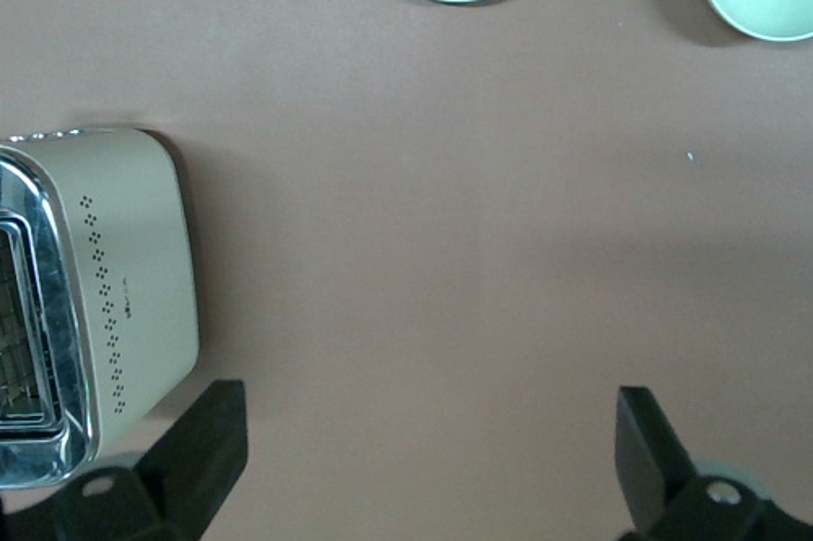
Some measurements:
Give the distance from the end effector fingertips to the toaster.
373 millimeters
